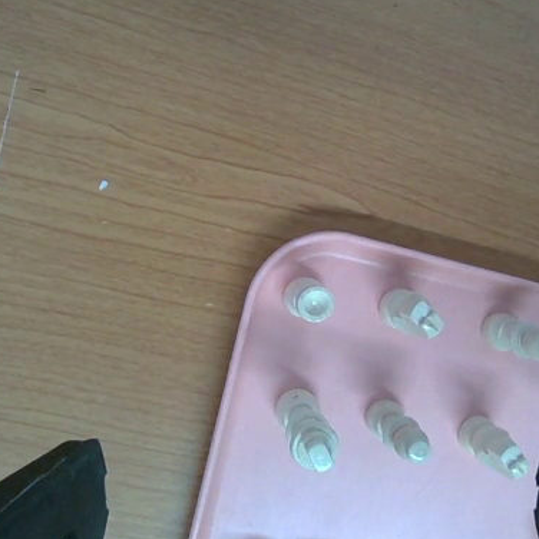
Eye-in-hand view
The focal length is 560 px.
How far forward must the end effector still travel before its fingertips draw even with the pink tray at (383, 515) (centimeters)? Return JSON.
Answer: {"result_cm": 10.5}
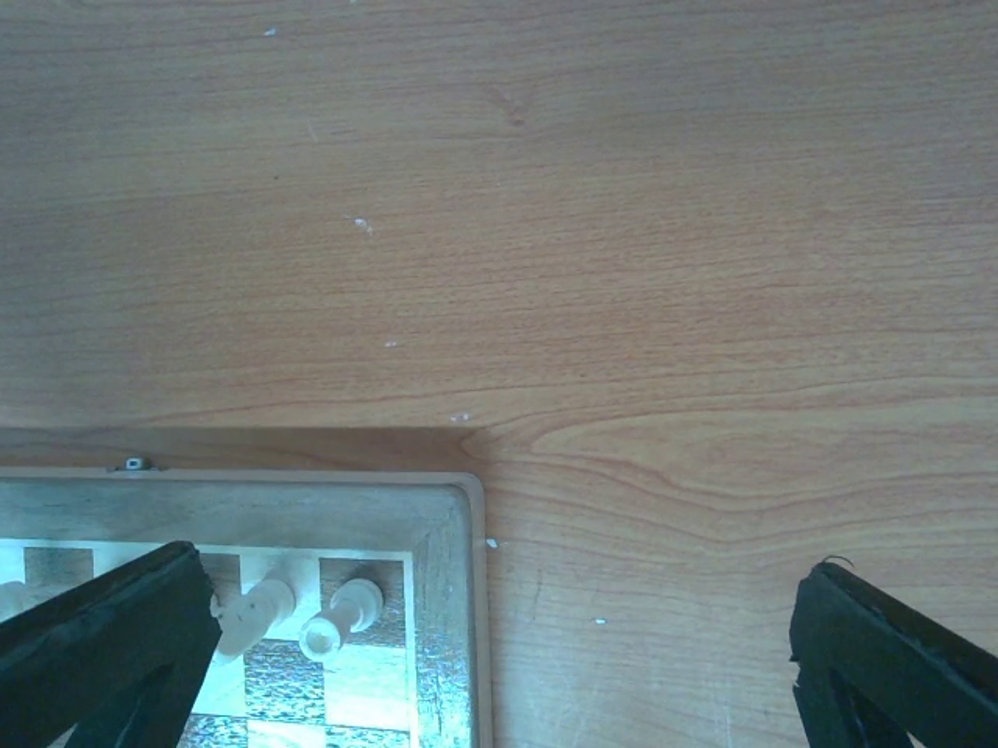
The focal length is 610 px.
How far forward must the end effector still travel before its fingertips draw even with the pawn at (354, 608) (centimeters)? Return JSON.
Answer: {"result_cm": 7.1}
